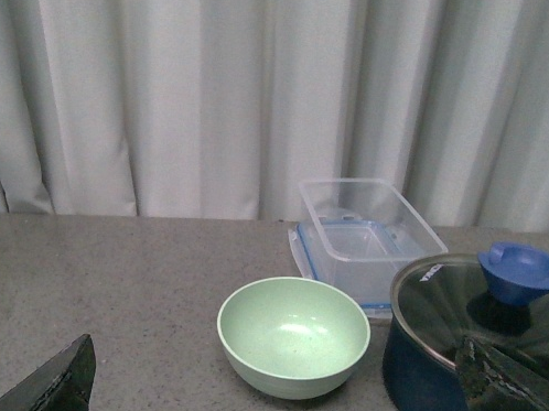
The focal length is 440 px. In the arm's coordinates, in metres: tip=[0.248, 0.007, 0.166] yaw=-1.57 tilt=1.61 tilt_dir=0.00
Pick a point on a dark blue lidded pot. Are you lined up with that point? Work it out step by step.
Dark blue lidded pot: pixel (424, 400)
Where the gripper would land if lowered straight down: below the image
Offset right in the image ≈ 0.140 m
Offset up in the image ≈ 0.172 m
Image right, in the arm's axes = (cos(yaw), sin(yaw)) = (cos(-1.57), sin(-1.57)) = (0.001, -1.000)
Image up, in the arm's axes = (-sin(yaw), cos(yaw)) = (1.000, 0.001)
Move = offset right × image right + offset up × image up = 0.140 × (0.001, -1.000) + 0.172 × (1.000, 0.001) = (0.172, -0.140) m
Target = tip + move = (0.248, 0.007) + (0.172, -0.140) = (0.420, -0.133) m
Distance to move = √(0.172² + (-0.140)²) = 0.222 m
Lined up (within 0.02 m)? 0.222 ≥ 0.02, so no
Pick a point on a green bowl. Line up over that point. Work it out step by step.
Green bowl: pixel (293, 335)
Where the gripper would land if lowered straight down: below the image
Offset right in the image ≈ 0.050 m
Offset up in the image ≈ 0.279 m
Image right, in the arm's axes = (cos(yaw), sin(yaw)) = (cos(-1.57), sin(-1.57)) = (0.001, -1.000)
Image up, in the arm's axes = (-sin(yaw), cos(yaw)) = (1.000, 0.001)
Move = offset right × image right + offset up × image up = 0.050 × (0.001, -1.000) + 0.279 × (1.000, 0.001) = (0.279, -0.050) m
Target = tip + move = (0.248, 0.007) + (0.279, -0.050) = (0.527, -0.043) m
Distance to move = √(0.279² + (-0.050)²) = 0.283 m
Lined up before moving (within 0.02 m)? 0.283 ≥ 0.02, so no
